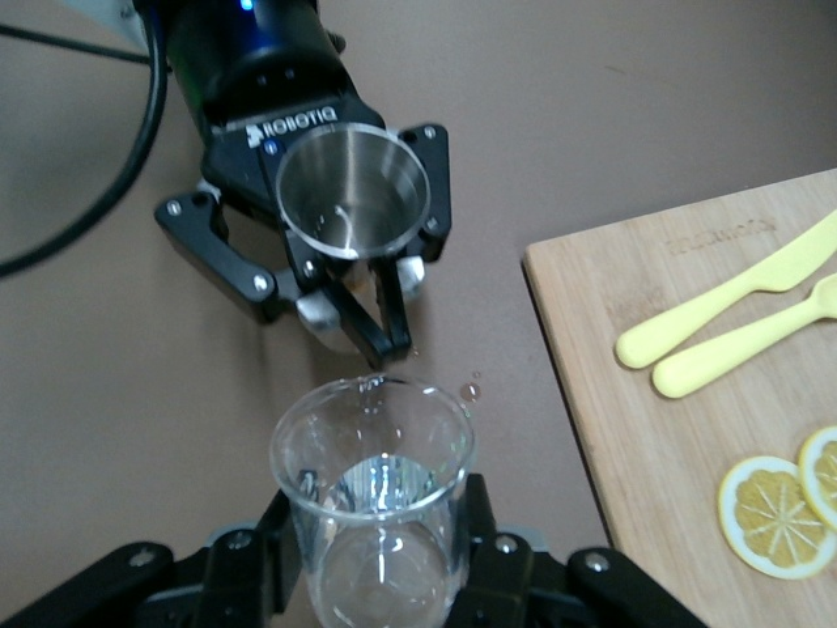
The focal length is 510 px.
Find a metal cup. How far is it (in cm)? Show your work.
Location: (353, 186)
Edge pixels: (276, 191), (429, 191)
Apparent size = 429 − 276 = 153 px
Actual size ≈ 5.1 cm
Distance from the camera = focal length × actual size ÷ apparent size = 510 × 5.1 ÷ 153 = 17.0 cm
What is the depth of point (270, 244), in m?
0.35
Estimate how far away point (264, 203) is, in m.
0.19
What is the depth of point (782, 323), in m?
0.28
